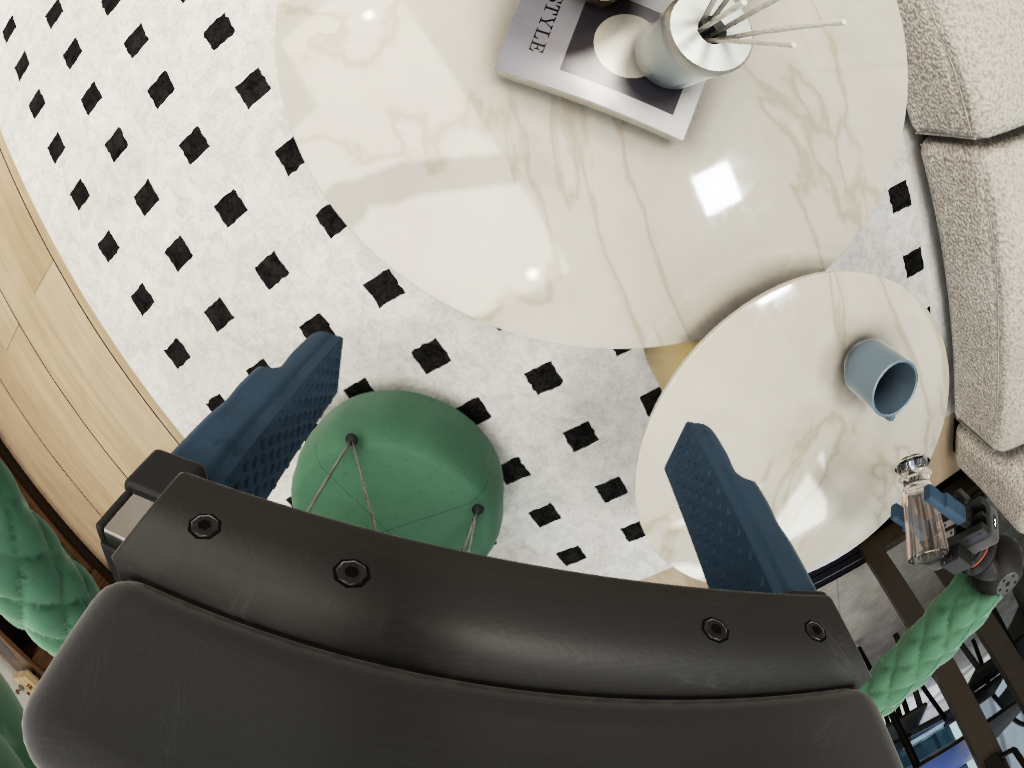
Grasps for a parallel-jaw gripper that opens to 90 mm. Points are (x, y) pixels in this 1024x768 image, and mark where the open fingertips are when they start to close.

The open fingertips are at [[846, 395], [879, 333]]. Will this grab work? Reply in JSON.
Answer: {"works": false, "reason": "slips"}

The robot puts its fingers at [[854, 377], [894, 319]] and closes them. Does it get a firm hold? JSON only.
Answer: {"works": false, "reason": "slips"}

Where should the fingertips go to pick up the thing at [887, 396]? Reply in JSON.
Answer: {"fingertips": [[863, 406], [900, 349]]}

